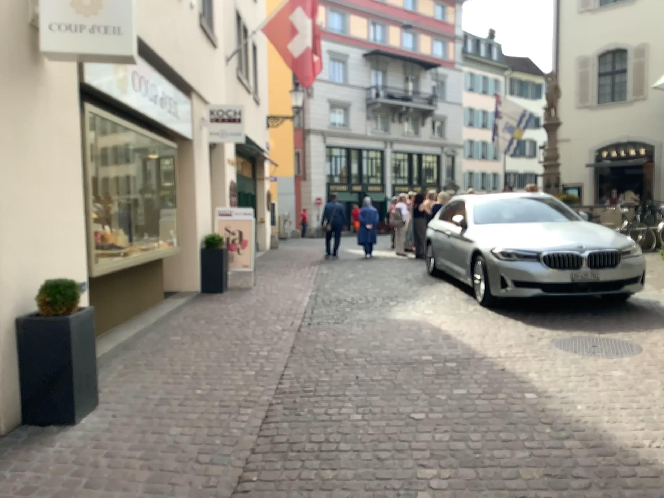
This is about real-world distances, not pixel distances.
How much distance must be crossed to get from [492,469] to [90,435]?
2321 millimetres

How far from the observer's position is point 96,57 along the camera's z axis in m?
4.01

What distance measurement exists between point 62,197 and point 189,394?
1754 millimetres

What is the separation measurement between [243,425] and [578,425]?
6.56 feet

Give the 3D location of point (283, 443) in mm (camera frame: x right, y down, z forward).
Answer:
(-254, 1126, 3176)

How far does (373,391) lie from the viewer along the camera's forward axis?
3.92m

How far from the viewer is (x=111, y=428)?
135 inches

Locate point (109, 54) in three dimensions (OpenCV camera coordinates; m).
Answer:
(-1.58, -1.41, 3.98)

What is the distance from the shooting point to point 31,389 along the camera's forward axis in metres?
3.46

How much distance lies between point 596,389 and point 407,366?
141cm

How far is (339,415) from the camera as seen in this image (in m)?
3.54

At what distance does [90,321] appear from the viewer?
376 centimetres

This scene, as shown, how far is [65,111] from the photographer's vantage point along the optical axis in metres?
4.13

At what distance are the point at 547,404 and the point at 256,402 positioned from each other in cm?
193

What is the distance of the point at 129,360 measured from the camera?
15.9ft

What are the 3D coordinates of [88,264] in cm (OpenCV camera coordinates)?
(-208, 13, 479)

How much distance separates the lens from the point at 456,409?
3.50m
